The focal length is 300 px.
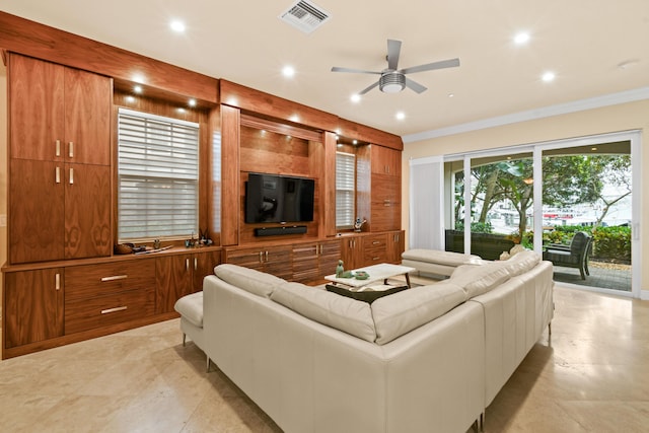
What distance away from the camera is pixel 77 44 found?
2.76 m

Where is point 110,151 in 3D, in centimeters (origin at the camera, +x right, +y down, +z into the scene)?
(-215, -65, 296)

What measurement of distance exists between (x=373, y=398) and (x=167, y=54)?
3.60 metres

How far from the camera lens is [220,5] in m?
2.36

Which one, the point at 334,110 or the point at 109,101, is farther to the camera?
the point at 334,110

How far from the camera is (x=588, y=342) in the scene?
8.91 ft

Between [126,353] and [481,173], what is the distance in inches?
235

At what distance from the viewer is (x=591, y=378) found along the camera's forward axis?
214cm

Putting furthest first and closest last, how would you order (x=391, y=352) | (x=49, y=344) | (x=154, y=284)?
1. (x=154, y=284)
2. (x=49, y=344)
3. (x=391, y=352)

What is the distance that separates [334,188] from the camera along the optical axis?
513 centimetres

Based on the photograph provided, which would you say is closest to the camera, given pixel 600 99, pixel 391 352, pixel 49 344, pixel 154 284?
pixel 391 352

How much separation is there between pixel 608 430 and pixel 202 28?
406cm

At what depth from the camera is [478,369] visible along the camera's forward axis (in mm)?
1485

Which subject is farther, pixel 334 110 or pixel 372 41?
pixel 334 110

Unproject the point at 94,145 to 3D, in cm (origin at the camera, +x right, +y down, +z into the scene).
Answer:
(-223, -69, 288)

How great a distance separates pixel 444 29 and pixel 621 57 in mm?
2133

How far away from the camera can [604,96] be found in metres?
4.19

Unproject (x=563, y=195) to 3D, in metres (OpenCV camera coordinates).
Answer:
(3.77, -0.34, 4.68)

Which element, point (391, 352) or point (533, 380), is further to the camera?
point (533, 380)

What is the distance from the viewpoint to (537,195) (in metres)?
4.86

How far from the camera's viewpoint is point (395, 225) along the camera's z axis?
646cm

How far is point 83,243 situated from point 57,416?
157 cm

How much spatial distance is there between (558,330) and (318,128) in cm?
404
